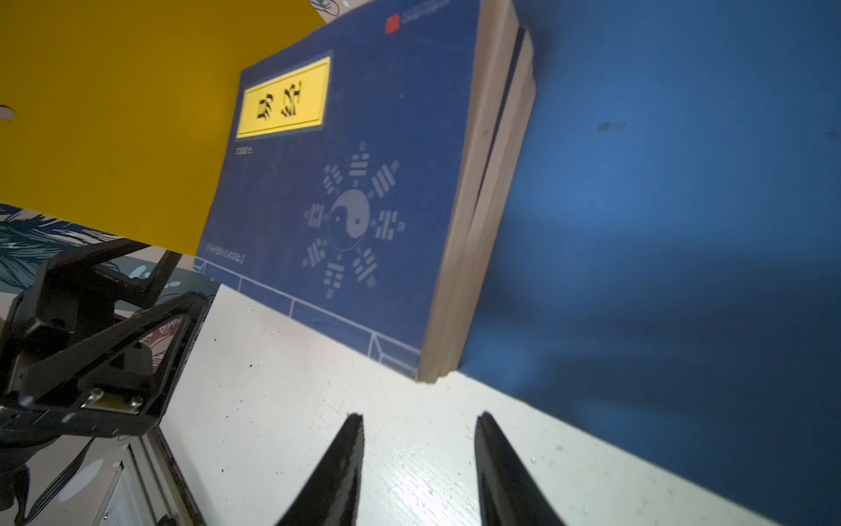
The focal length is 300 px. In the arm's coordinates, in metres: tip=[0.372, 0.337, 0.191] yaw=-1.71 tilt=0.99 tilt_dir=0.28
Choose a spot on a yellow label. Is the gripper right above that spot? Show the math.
Yellow label: pixel (284, 103)
Going straight down, the gripper lands at: (535, 406)
Gap right in the image ≈ -0.067 m
Gap up in the image ≈ 0.147 m
Image right, in the arm's axes = (cos(yaw), sin(yaw)) = (cos(-1.71), sin(-1.71)) = (-0.139, -0.990)
Image up, in the arm's axes = (-sin(yaw), cos(yaw)) = (0.990, -0.139)
Move = gap right × image right + gap up × image up = -0.067 × (-0.139, -0.990) + 0.147 × (0.990, -0.139) = (0.155, 0.046) m
Target = tip + move = (0.372, 0.337) + (0.155, 0.046) = (0.527, 0.383) m
Distance to move = √(0.155² + 0.046²) = 0.162 m
Lined up (within 0.02 m)? 0.162 ≥ 0.02, so no
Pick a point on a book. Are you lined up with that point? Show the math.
Book: pixel (378, 128)
Going straight down, the gripper lands at: (535, 406)
Gap right in the image ≈ -0.003 m
Gap up in the image ≈ 0.100 m
Image right, in the arm's axes = (cos(yaw), sin(yaw)) = (cos(-1.71), sin(-1.71)) = (-0.139, -0.990)
Image up, in the arm's axes = (-sin(yaw), cos(yaw)) = (0.990, -0.139)
Move = gap right × image right + gap up × image up = -0.003 × (-0.139, -0.990) + 0.100 × (0.990, -0.139) = (0.099, -0.011) m
Target = tip + move = (0.372, 0.337) + (0.099, -0.011) = (0.471, 0.326) m
Distance to move = √(0.099² + (-0.011)²) = 0.100 m
Lined up (within 0.02 m)? 0.100 ≥ 0.02, so no
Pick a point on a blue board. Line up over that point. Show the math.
Blue board: pixel (658, 318)
Going straight down, the gripper lands at: (535, 406)
Gap right in the image ≈ 0.073 m
Gap up in the image ≈ 0.029 m
Image right, in the arm's axes = (cos(yaw), sin(yaw)) = (cos(-1.71), sin(-1.71)) = (-0.139, -0.990)
Image up, in the arm's axes = (-sin(yaw), cos(yaw)) = (0.990, -0.139)
Move = gap right × image right + gap up × image up = 0.073 × (-0.139, -0.990) + 0.029 × (0.990, -0.139) = (0.019, -0.076) m
Target = tip + move = (0.372, 0.337) + (0.019, -0.076) = (0.391, 0.261) m
Distance to move = √(0.019² + (-0.076)²) = 0.078 m
Lined up to begin with (within 0.02 m)? 0.078 ≥ 0.02, so no
